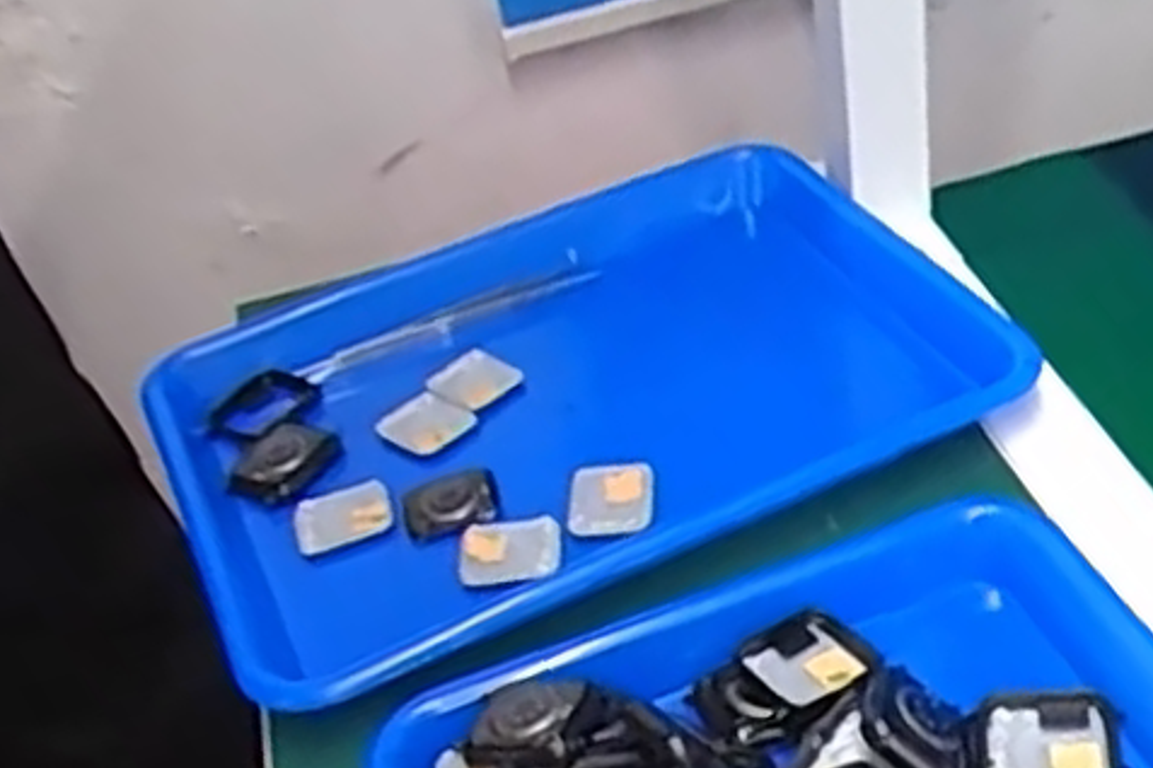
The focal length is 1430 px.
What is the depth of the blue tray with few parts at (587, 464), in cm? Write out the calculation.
Opposite edges: (229, 662), (1006, 316)
Physical size ≈ 37.9 cm
Size in pixels = √((1006 - 229)² + (662 - 316)²) = 851 px
Depth = focal length × physical size / size in pixels = 1430 × 37.9 / 851 = 63.7 cm
